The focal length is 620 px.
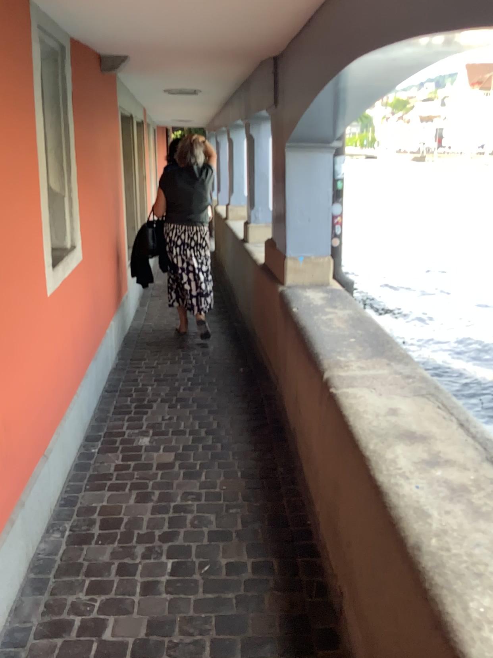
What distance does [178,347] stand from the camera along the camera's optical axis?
4.84 meters

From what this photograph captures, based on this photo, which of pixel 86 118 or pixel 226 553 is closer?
pixel 226 553

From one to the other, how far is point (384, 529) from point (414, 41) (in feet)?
4.04

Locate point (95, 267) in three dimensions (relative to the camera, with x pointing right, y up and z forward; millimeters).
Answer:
(-960, 393, 3931)

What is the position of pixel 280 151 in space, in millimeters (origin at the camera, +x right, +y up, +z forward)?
(199, 1048, 3622)

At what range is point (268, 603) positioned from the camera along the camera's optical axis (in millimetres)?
2112

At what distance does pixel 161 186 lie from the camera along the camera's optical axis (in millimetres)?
4835

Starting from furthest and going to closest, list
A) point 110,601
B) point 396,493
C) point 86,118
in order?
point 86,118 → point 110,601 → point 396,493

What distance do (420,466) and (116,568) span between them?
122 cm

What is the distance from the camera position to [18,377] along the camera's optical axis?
7.06 ft

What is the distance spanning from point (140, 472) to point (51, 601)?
0.89m

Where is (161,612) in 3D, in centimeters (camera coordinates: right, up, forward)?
(-28, -93, 207)

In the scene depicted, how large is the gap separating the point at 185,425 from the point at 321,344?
1.12m

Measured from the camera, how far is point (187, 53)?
3.44 meters

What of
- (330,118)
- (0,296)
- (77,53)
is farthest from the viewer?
(77,53)

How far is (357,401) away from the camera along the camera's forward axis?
2.12 m

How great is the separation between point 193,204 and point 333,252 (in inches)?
54.9

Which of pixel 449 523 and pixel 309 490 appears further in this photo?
pixel 309 490

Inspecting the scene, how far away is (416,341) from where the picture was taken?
274 centimetres

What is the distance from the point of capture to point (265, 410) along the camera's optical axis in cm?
369

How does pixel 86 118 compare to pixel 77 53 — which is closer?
pixel 77 53

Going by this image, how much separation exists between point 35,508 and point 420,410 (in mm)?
1442

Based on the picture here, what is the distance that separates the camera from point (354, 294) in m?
3.60
